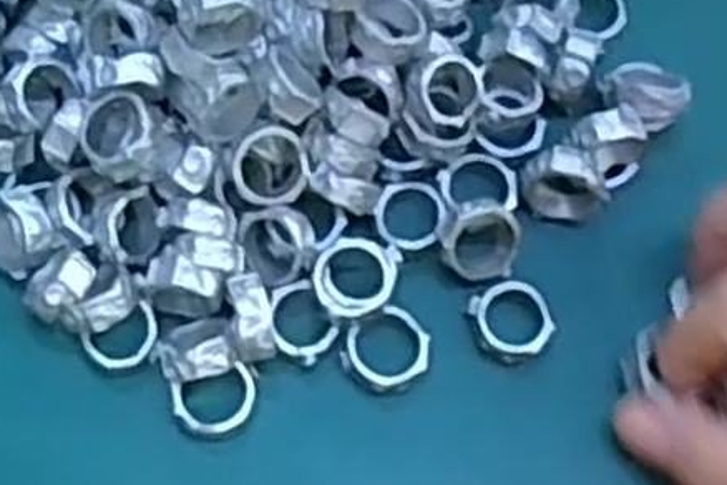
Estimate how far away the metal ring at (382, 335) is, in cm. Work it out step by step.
Edges: (341, 350), (431, 350)
Real size ≈ 2.4 cm
Size in pixels = 431 - 341 = 90 px
Focal length ≈ 1230 px
Distance from the camera = focal length · real size / size in pixels = 1230 · 2.4 / 90 = 32.8 cm
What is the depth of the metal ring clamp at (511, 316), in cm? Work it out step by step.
Edges: (496, 283), (526, 361)
Real size ≈ 2.3 cm
Size in pixels = √((526 - 496)² + (361 - 283)²) = 84 px
Distance from the camera = focal length · real size / size in pixels = 1230 · 2.3 / 84 = 33.7 cm
